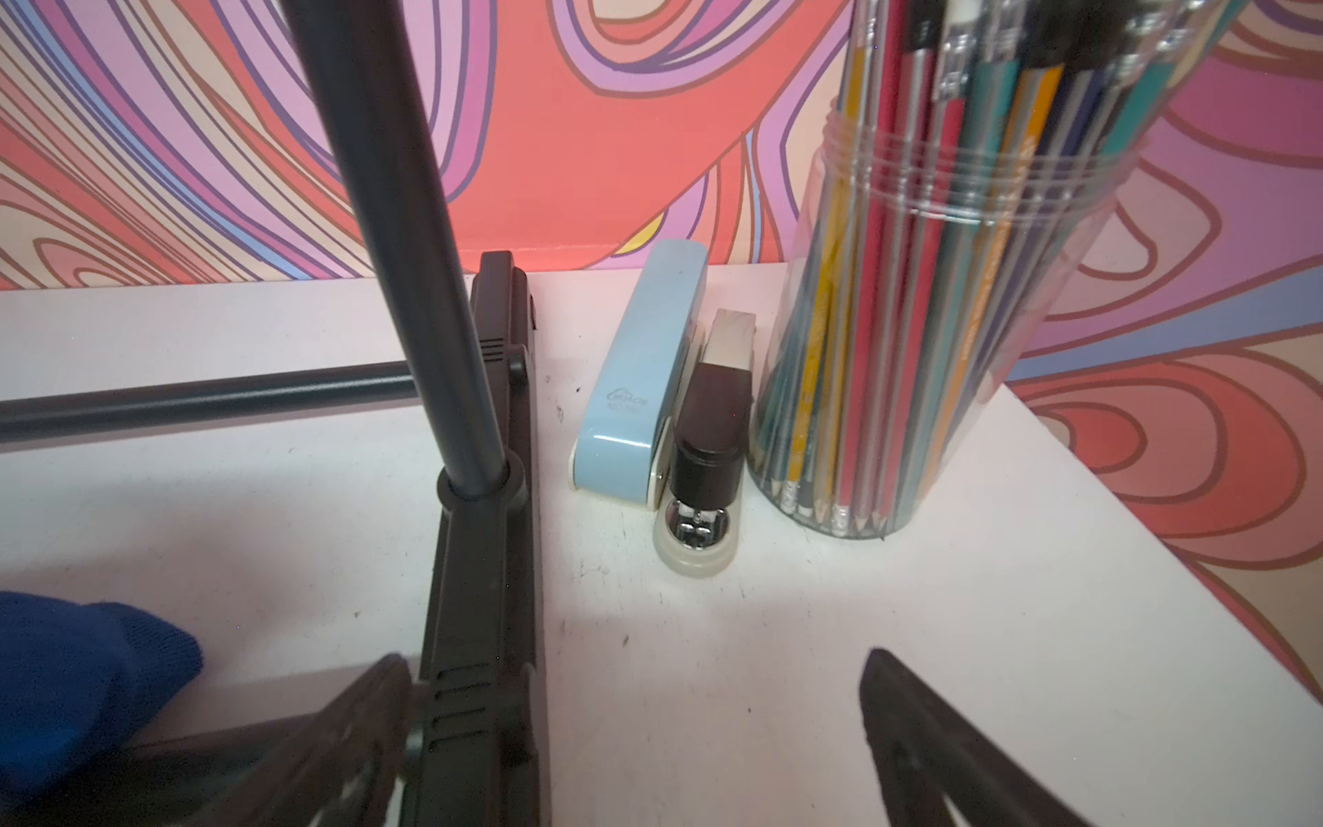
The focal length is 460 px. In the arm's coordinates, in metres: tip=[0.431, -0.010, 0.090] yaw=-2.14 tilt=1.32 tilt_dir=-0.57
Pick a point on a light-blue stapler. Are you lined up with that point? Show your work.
Light-blue stapler: pixel (645, 373)
Spot straight below the gripper: (633, 786)
Offset right in the image ~ 0.001 m
Offset up in the image ~ 0.132 m
Image right, in the arm's axes = (cos(yaw), sin(yaw)) = (cos(-2.14), sin(-2.14)) = (-0.539, -0.842)
Image up, in the arm's axes = (-sin(yaw), cos(yaw)) = (0.842, -0.539)
Move = offset right * image right + offset up * image up = 0.001 * (-0.539, -0.842) + 0.132 * (0.842, -0.539) = (0.111, -0.072) m
New position = tip + move = (0.431, -0.010) + (0.111, -0.072) = (0.542, -0.082) m
Length of the move = sqrt(0.111**2 + (-0.072)**2) = 0.132 m
Lined up (within 0.02 m)? 0.132 >= 0.02, so no
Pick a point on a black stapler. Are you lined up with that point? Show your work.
Black stapler: pixel (708, 429)
Spot straight below the gripper: (633, 786)
Offset right in the image ~ 0.026 m
Offset up in the image ~ 0.095 m
Image right, in the arm's axes = (cos(yaw), sin(yaw)) = (cos(-2.14), sin(-2.14)) = (-0.539, -0.842)
Image up, in the arm's axes = (-sin(yaw), cos(yaw)) = (0.842, -0.539)
Move = offset right * image right + offset up * image up = 0.026 * (-0.539, -0.842) + 0.095 * (0.842, -0.539) = (0.066, -0.073) m
New position = tip + move = (0.431, -0.010) + (0.066, -0.073) = (0.497, -0.083) m
Length of the move = sqrt(0.066**2 + (-0.073)**2) = 0.098 m
Lined up (within 0.02 m)? 0.098 >= 0.02, so no
